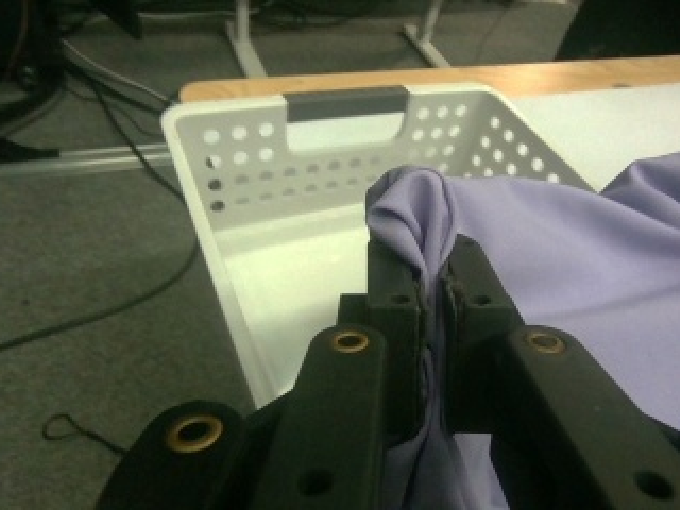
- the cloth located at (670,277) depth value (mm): 125
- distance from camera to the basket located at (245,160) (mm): 264
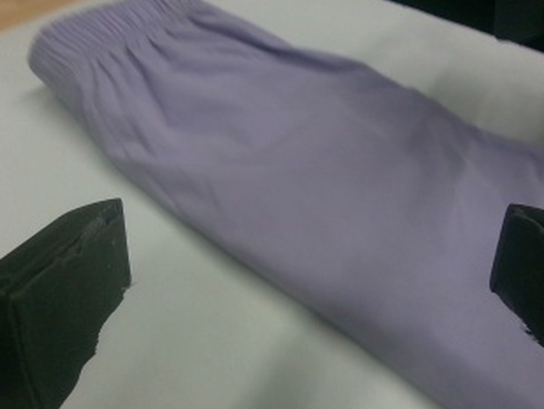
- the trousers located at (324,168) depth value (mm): 253
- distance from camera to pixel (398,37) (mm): 373
